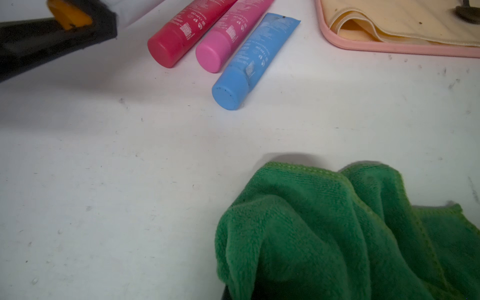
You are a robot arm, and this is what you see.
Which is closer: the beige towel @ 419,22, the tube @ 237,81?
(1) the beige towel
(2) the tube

(2) the tube

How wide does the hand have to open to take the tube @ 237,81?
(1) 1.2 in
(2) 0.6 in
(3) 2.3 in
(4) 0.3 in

(1) 1.2 in

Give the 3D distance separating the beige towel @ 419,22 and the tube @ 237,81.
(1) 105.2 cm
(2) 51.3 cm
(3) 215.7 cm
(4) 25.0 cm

(4) 25.0 cm

